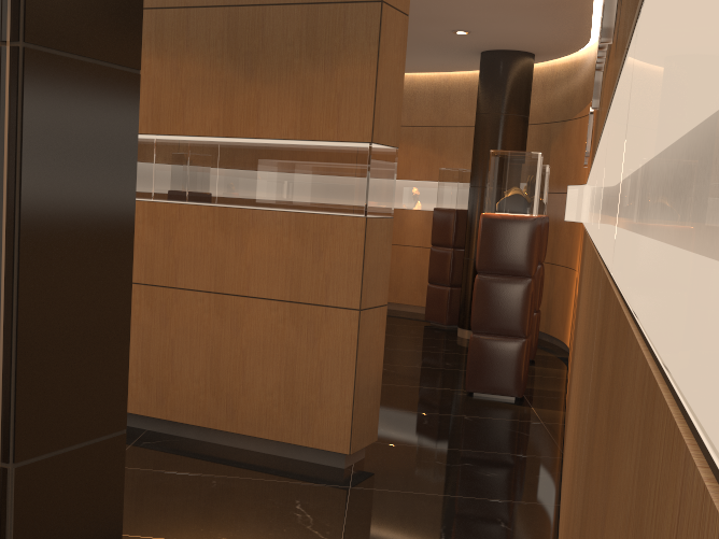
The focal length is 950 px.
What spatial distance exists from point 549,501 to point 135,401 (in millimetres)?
2609

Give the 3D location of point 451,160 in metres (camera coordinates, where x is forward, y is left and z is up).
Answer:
(13.16, -1.25, 1.47)

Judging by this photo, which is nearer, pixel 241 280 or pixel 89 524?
pixel 89 524

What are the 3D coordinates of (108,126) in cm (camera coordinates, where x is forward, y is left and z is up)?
(219, 58, 33)

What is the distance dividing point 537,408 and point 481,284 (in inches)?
42.5

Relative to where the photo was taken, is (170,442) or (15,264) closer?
(15,264)

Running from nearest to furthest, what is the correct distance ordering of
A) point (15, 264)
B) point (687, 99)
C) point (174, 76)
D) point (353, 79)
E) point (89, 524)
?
point (687, 99)
point (15, 264)
point (89, 524)
point (353, 79)
point (174, 76)

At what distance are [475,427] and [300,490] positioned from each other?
2074 millimetres

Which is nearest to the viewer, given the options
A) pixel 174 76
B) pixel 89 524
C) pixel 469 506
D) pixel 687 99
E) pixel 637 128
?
pixel 687 99

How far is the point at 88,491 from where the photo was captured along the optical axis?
2226 millimetres

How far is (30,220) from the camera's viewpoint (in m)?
1.98

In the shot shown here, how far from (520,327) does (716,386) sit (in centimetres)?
741

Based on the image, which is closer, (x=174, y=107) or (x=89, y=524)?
(x=89, y=524)

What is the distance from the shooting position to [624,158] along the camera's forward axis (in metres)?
1.50

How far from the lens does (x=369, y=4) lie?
5.22m

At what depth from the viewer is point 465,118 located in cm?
1300

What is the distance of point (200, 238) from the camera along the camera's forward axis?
225 inches

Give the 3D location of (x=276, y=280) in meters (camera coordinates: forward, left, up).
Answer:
(5.51, 0.48, -0.06)

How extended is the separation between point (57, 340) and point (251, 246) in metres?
3.50

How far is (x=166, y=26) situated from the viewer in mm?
5735

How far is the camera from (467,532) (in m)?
4.54

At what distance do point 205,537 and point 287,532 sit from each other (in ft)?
1.29

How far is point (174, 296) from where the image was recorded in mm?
5791
